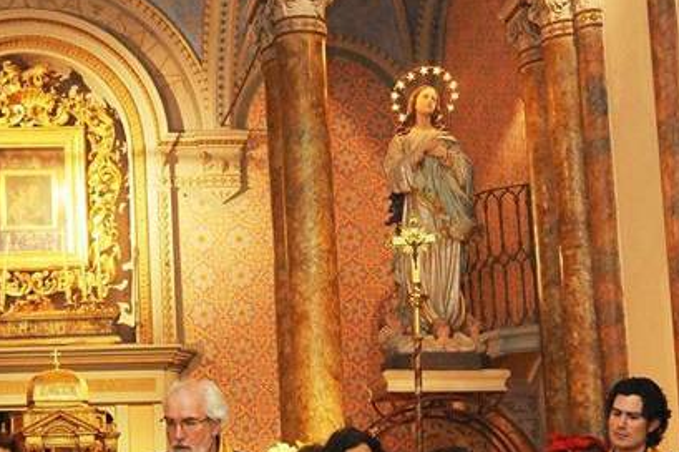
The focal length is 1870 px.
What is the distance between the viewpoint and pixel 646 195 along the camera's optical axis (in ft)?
45.4

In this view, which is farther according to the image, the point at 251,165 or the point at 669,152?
the point at 251,165

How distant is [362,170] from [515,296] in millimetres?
2509

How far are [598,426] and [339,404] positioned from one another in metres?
1.98

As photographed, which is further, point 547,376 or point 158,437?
point 158,437

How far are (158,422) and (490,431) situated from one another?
3432 millimetres

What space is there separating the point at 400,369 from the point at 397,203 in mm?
1416

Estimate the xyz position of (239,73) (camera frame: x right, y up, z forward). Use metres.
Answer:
(-0.99, 1.51, 18.65)

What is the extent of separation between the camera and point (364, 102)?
62.3ft

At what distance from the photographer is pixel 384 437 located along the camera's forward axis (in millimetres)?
17821

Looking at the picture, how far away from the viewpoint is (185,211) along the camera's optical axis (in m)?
18.5

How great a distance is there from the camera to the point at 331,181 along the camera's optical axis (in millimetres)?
14244

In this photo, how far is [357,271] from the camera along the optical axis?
60.8 feet

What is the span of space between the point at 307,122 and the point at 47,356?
4628 mm

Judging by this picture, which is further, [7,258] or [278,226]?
[7,258]

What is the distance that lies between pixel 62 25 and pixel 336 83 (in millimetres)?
2815

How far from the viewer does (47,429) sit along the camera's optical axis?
16174mm

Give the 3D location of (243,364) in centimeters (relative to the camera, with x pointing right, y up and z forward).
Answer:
(-94, -135, 1822)

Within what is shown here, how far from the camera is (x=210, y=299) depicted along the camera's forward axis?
1834cm

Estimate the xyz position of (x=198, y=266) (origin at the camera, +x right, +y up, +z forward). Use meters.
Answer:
(-1.39, -0.40, 18.40)

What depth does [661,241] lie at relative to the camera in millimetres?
13537
